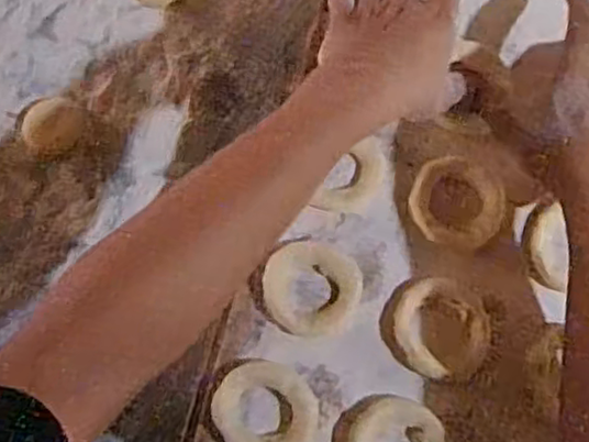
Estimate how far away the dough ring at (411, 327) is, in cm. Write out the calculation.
Endpoints: (379, 329), (490, 329)
Actual span ≈ 7.1 cm
Span in the image = 490 - 379 = 111 px
Focal length ≈ 730 px
Depth = focal length × actual span / span in the image = 730 × 7.1 / 111 = 46.7 cm
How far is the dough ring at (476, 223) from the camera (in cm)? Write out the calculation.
Endpoints: (408, 203), (506, 203)
Actual span ≈ 6.6 cm
Span in the image = 506 - 408 = 98 px
Depth = focal length × actual span / span in the image = 730 × 6.6 / 98 = 49.2 cm
